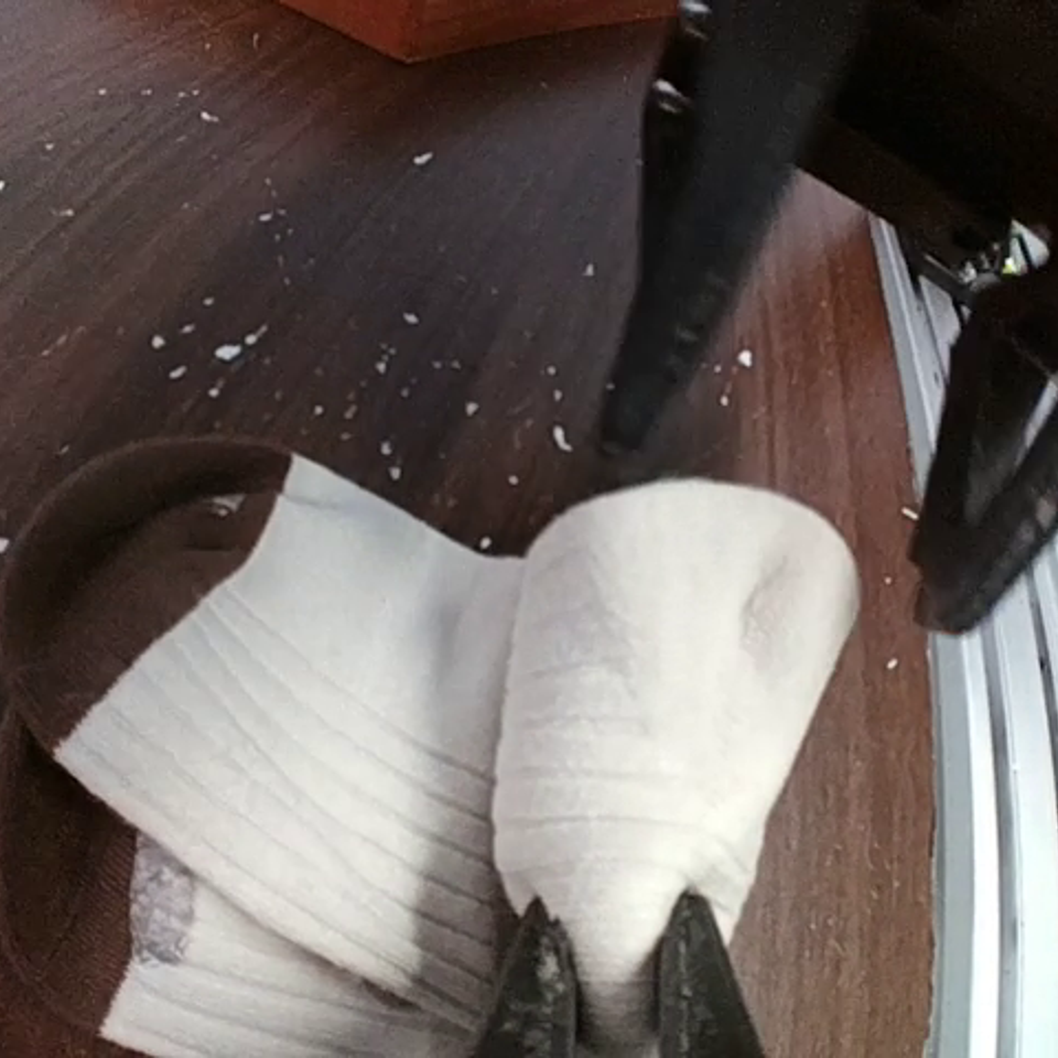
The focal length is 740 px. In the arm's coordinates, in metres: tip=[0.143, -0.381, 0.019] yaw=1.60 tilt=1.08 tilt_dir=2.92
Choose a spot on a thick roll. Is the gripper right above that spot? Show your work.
Thick roll: at (655, 662)
Going straight down, the gripper lands at: (615, 928)
Offset right in the picture ≈ -0.005 m, ignoring height (the point only appears right of the landing spot because of the viewpoint)
Offset up in the picture ≈ 0.031 m
Picture right, in the arm's axes = (cos(yaw), sin(yaw)) = (cos(1.60), sin(1.60)) = (-0.029, 1.000)
Picture up, in the arm's axes = (-sin(yaw), cos(yaw)) = (-1.000, -0.029)
Move = offset right * picture right + offset up * picture up = -0.005 * (-0.029, 1.000) + 0.031 * (-1.000, -0.029) = (-0.031, -0.006) m
Goal = tip + move = (0.143, -0.381) + (-0.031, -0.006) = (0.112, -0.387) m
Length of the move = sqrt((-0.031)^2 + (-0.006)^2) = 0.032 m
Lined up (within 0.02 m)? 0.032 >= 0.02, so no
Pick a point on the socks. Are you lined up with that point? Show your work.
Socks: at (325, 730)
Going straight down, the gripper lands at: (615, 928)
Offset right in the picture ≈ -0.042 m
Offset up in the picture ≈ 0.024 m
Picture right, in the arm's axes = (cos(yaw), sin(yaw)) = (cos(1.60), sin(1.60)) = (-0.029, 1.000)
Picture up, in the arm's axes = (-sin(yaw), cos(yaw)) = (-1.000, -0.029)
Move = offset right * picture right + offset up * picture up = -0.042 * (-0.029, 1.000) + 0.024 * (-1.000, -0.029) = (-0.023, -0.043) m
Goal = tip + move = (0.143, -0.381) + (-0.023, -0.043) = (0.120, -0.424) m
Length of the move = sqrt((-0.023)^2 + (-0.043)^2) = 0.049 m
Lined up (within 0.02 m)? 0.049 >= 0.02, so no
